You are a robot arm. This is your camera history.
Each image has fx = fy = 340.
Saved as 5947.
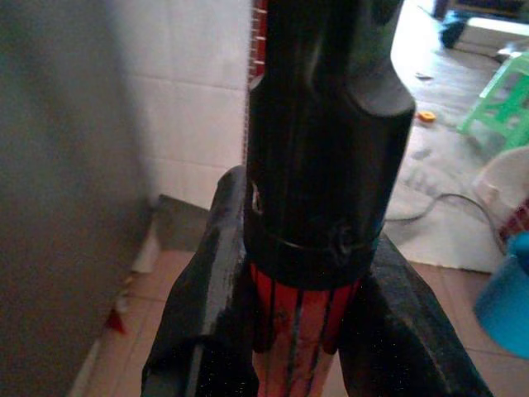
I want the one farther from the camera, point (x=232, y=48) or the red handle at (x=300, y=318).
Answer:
point (x=232, y=48)
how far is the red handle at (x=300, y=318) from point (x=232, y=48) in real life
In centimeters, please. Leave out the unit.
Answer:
69.8
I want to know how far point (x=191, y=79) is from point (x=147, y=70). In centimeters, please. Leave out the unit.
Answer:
9.8
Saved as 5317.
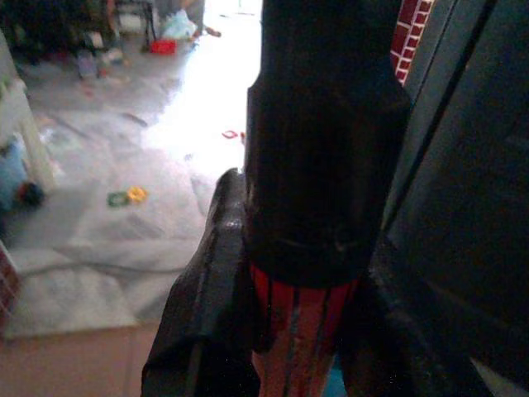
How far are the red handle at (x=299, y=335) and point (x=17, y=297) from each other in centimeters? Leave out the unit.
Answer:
104.6
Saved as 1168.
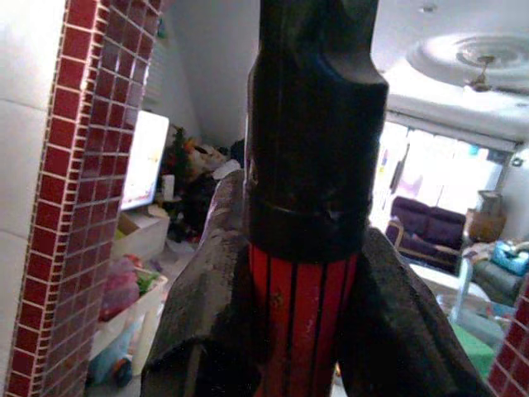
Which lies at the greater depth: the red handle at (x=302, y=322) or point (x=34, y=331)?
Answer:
point (x=34, y=331)
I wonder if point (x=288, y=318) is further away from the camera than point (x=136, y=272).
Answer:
no
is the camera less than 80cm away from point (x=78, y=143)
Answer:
yes
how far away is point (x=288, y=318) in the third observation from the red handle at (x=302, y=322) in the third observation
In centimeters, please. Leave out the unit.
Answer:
0.3
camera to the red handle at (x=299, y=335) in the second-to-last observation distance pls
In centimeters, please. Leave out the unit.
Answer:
6.6
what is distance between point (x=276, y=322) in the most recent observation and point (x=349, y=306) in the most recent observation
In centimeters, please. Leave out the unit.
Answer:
1.5
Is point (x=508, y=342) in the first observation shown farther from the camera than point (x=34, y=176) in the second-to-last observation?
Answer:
no
